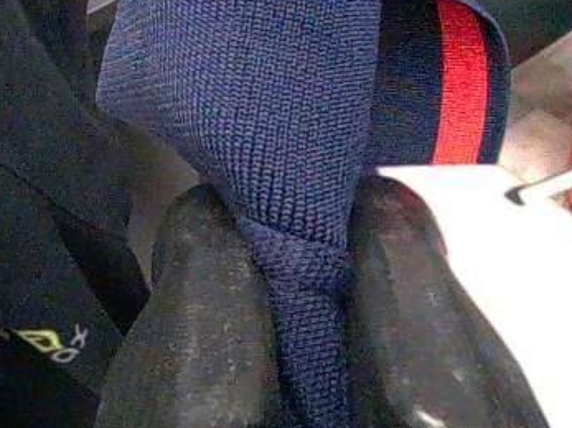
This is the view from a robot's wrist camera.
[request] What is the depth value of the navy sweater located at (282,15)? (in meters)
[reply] ~0.080 m
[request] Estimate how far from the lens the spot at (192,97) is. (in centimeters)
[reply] ~8.0 cm
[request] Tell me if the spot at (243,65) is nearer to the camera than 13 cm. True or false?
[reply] true
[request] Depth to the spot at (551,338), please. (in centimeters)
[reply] ~82.4 cm
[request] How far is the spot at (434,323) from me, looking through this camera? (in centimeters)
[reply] ~6.5 cm
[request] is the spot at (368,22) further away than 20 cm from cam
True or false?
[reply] false
